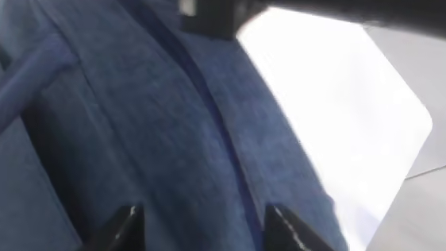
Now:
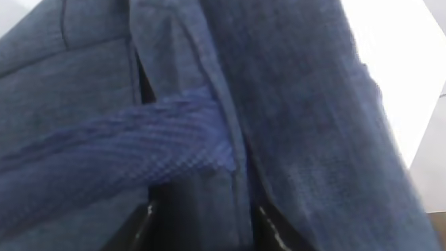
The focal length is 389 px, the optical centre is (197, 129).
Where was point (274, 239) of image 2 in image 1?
on the gripper
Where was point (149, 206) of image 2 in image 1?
on the gripper
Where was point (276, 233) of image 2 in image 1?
on the gripper
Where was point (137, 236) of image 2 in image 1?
on the gripper
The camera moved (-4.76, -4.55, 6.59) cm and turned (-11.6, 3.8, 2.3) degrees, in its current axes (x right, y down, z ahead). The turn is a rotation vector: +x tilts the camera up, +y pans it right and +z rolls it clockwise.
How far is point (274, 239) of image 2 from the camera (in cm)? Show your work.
Same point in image 1: it moves with the camera, so can't triangulate
Depth by eye ≈ 9.3 cm
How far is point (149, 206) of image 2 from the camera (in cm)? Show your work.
Same point in image 1: it moves with the camera, so can't triangulate
Depth by eye ≈ 11.1 cm
